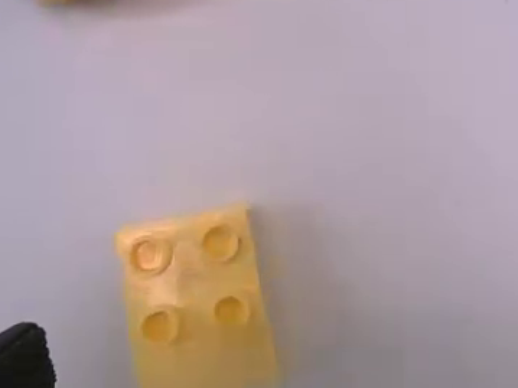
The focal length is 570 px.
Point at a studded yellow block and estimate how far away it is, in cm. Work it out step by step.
Pixel: (202, 348)
Opposite edges: (129, 323), (261, 298)
Apparent size = sqrt((261 - 129)^2 + (323 - 298)^2) = 134 px
Actual size ≈ 2.9 cm
Distance = focal length * actual size / apparent size = 570 * 2.9 / 134 = 12.3 cm
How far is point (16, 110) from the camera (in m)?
0.149
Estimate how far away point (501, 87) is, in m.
0.166
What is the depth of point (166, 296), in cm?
12.6
